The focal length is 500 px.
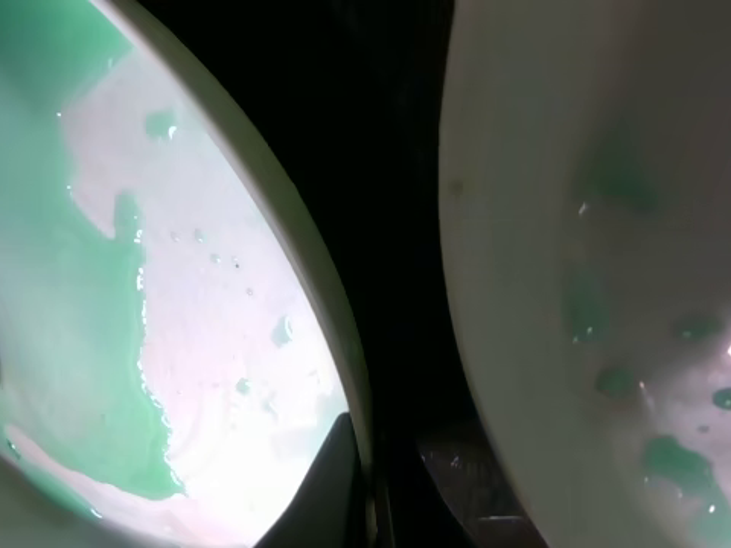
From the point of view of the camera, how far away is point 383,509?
64 mm

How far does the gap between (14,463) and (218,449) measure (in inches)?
3.63

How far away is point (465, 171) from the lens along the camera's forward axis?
0.075m

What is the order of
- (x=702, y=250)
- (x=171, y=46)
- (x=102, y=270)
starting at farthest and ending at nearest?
1. (x=102, y=270)
2. (x=171, y=46)
3. (x=702, y=250)

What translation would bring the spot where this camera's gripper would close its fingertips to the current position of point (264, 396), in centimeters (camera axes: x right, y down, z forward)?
(-2.2, -0.6, 2.0)

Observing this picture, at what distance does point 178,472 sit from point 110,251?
6.7 cm

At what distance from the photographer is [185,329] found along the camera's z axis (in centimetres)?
11.7

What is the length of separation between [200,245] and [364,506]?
6.4cm

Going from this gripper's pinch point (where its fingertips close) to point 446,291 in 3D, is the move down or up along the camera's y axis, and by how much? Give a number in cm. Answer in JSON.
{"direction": "up", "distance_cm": 3.1}

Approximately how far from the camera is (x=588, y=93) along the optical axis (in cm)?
6.1

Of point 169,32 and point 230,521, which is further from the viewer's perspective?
point 230,521

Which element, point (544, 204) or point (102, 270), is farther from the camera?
point (102, 270)

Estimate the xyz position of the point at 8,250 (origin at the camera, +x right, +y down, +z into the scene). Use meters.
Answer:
(-0.095, -0.006, 0.129)

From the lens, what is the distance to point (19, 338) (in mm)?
144

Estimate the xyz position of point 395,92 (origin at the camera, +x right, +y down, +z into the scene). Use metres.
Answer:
(0.005, -0.028, 0.076)

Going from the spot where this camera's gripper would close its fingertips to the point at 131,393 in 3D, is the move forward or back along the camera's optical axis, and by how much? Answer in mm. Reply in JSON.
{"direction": "forward", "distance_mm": 40}

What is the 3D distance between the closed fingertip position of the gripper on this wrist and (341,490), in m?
0.029

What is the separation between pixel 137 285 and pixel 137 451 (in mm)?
58

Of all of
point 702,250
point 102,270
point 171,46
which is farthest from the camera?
point 102,270

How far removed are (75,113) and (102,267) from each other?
36mm

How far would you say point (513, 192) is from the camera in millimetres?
72

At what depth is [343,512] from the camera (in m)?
0.062

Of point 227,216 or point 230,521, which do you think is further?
point 230,521

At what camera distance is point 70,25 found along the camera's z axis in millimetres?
92

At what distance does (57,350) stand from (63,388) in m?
0.014

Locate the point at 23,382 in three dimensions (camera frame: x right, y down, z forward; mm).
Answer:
(-106, 34, 151)

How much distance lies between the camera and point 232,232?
99mm
